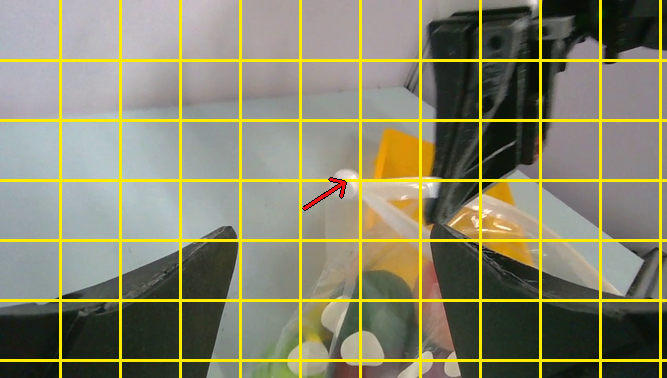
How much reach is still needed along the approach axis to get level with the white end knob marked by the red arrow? 46mm along the approach axis.
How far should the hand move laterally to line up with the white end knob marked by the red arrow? That's 6mm to the right.
